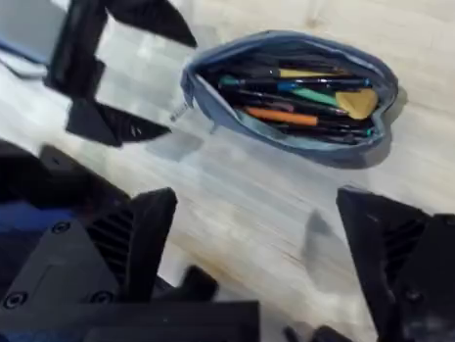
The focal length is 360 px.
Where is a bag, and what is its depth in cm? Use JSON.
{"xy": [272, 43], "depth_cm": 33.4}
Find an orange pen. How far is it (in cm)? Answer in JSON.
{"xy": [300, 119], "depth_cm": 37.0}
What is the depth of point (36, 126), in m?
0.601
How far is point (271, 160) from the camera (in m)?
0.420
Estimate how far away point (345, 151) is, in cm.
33.0
